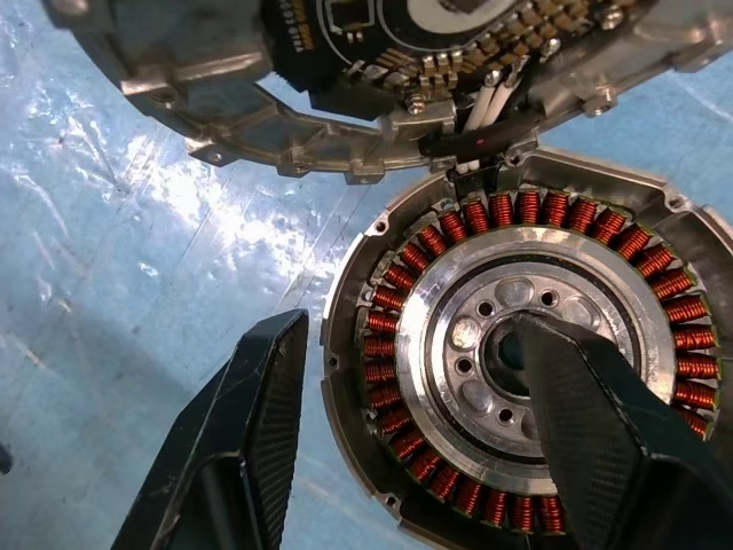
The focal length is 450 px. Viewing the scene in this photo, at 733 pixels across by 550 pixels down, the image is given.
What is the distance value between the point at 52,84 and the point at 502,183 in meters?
0.192

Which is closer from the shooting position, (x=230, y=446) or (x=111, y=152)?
(x=230, y=446)

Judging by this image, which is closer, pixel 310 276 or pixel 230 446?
pixel 230 446

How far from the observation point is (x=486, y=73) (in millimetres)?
83

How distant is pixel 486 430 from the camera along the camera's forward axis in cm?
10.8

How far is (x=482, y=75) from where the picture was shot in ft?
0.273

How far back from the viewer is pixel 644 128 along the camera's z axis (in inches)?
5.09

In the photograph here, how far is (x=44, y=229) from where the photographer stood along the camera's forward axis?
0.598 ft

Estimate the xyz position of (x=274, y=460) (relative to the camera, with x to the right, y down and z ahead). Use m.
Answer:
(-0.014, 0.029, 0.073)

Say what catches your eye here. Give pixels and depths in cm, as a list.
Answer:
- motor housing (515, 356): 11.0 cm

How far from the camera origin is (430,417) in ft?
0.364

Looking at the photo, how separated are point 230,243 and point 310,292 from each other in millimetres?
36

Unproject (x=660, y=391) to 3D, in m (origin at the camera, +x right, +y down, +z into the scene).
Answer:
(0.066, 0.025, 0.099)

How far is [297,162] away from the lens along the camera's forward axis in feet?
0.344

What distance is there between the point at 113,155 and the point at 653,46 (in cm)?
18.0

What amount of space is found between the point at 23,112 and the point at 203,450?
0.203 m

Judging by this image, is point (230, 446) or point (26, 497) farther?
point (26, 497)

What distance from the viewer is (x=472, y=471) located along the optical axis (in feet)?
0.352
